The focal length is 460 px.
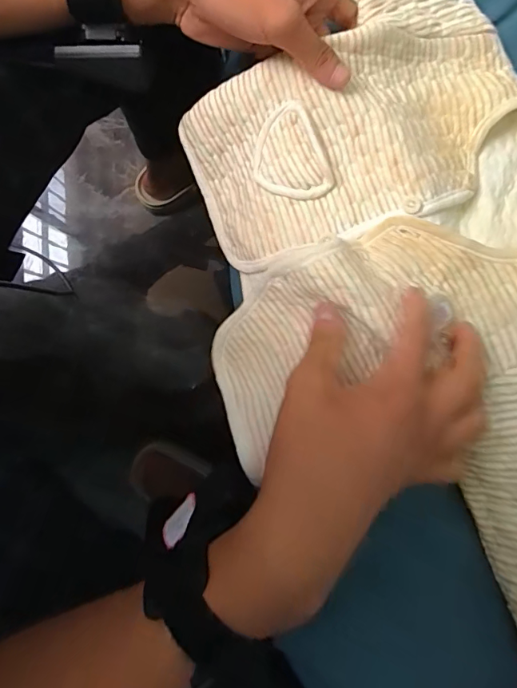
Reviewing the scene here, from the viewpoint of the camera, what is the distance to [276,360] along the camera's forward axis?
1.053 ft

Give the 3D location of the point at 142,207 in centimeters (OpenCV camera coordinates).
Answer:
(-22.0, -26.9, 80.8)

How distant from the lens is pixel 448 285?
12.40 inches

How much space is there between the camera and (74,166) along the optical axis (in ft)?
2.566

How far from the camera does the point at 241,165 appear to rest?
325 millimetres

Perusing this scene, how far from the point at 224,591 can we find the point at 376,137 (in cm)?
27.4

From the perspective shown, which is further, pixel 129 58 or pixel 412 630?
pixel 412 630

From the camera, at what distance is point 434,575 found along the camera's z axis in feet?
1.112

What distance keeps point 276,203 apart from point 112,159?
60.8 centimetres

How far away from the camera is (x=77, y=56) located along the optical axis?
285 mm

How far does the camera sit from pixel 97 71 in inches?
11.49

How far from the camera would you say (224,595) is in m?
0.235

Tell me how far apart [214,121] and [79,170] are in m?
0.584

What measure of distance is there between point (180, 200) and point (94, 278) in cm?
21.1

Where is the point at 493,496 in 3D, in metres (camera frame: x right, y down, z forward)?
(0.142, 0.082, 0.322)

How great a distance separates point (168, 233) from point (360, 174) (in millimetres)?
570

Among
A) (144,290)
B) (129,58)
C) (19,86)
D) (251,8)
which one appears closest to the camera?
(251,8)

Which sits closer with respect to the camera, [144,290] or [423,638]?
[423,638]

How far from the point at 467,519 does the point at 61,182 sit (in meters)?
0.774

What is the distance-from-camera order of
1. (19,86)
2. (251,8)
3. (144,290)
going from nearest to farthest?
(251,8) < (19,86) < (144,290)

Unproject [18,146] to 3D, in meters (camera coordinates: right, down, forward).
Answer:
(-0.210, -0.177, 0.358)

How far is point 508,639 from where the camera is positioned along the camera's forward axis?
0.344 meters

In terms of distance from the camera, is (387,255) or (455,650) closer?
(387,255)
